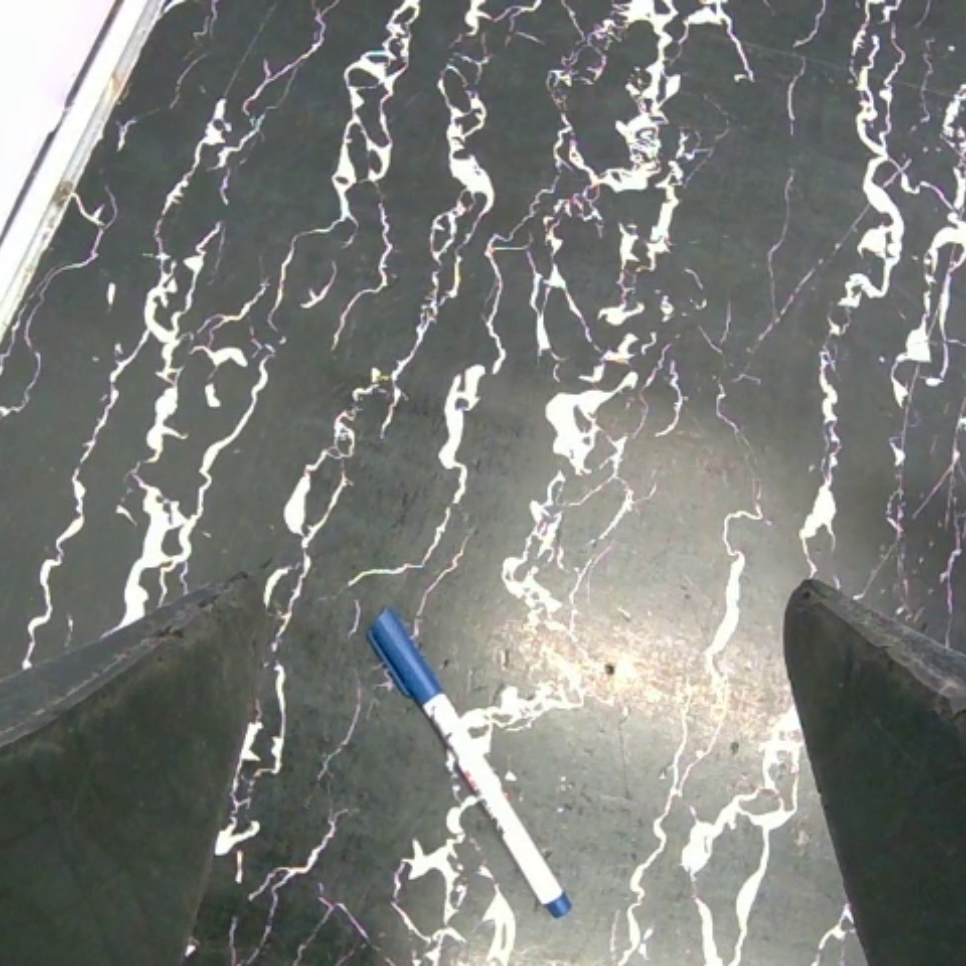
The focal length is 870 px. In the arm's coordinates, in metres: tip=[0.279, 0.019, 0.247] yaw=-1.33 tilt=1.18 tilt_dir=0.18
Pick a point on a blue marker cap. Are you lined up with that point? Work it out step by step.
Blue marker cap: pixel (389, 634)
Going straight down, the gripper lands at: (450, 692)
Offset right in the image ≈ -0.027 m
Offset up in the image ≈ 0.022 m
Image right, in the arm's axes = (cos(yaw), sin(yaw)) = (cos(-1.33), sin(-1.33)) = (0.238, -0.971)
Image up, in the arm's axes = (-sin(yaw), cos(yaw)) = (0.971, 0.238)
Move = offset right × image right + offset up × image up = -0.027 × (0.238, -0.971) + 0.022 × (0.971, 0.238) = (0.015, 0.031) m
New position = tip + move = (0.279, 0.019) + (0.015, 0.031) = (0.294, 0.050) m
Length of the move = √(0.015² + 0.031²) = 0.034 m
Lined up (within 0.02 m)? 0.034 ≥ 0.02, so no
